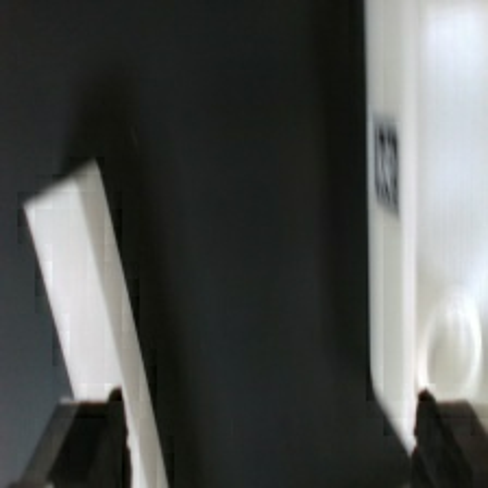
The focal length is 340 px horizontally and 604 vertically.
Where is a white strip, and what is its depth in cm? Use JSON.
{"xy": [70, 225], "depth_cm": 13.8}
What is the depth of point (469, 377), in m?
0.208
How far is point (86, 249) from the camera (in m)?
0.140
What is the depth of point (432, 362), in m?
0.202
